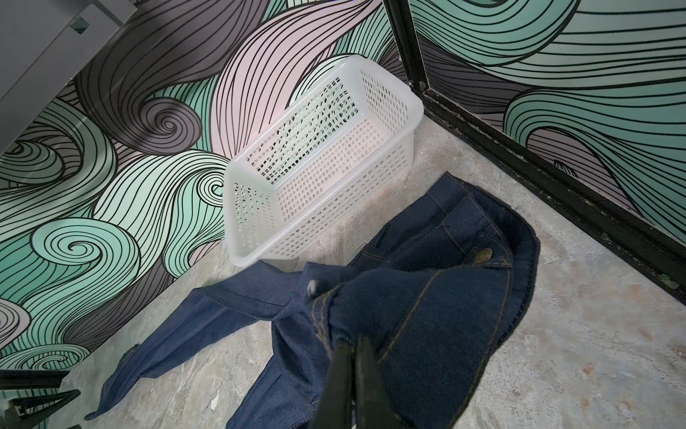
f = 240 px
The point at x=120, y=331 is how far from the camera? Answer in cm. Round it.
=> 58 cm
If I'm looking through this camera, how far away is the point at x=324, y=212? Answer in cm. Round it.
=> 37 cm
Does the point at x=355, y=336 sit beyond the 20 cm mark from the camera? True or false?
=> false
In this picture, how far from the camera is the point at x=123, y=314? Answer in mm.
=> 657 mm
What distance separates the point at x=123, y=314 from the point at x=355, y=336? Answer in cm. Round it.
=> 86 cm
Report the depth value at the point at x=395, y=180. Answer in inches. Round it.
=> 16 in
